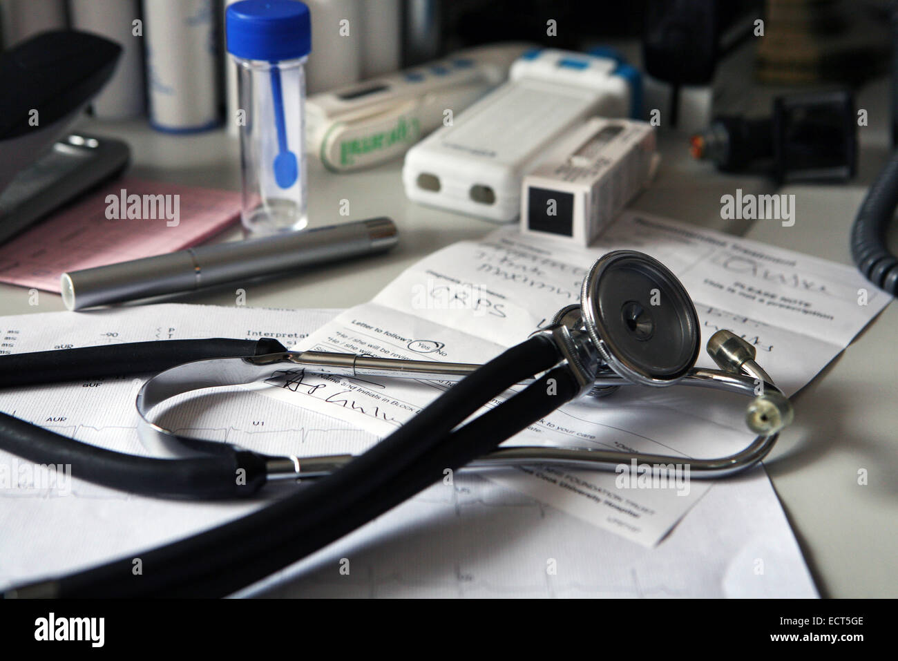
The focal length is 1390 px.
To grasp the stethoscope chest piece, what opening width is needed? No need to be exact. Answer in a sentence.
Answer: The physical width of the stethoscope chest piece comes out to 5 cm.
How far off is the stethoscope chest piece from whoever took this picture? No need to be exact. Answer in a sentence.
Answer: Along the camera's viewing axis, the stethoscope chest piece is 47 cm out.
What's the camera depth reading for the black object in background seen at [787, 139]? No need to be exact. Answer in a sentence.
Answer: From the viewpoint of this photo, the black object in background seen at [787, 139] is 66 cm away.
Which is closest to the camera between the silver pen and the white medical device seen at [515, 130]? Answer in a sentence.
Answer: When the silver pen and the white medical device seen at [515, 130] are compared by distance to the camera, the closer is the silver pen.
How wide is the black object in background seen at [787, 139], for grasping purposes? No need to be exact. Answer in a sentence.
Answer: The black object in background seen at [787, 139] has a width of 4 cm.
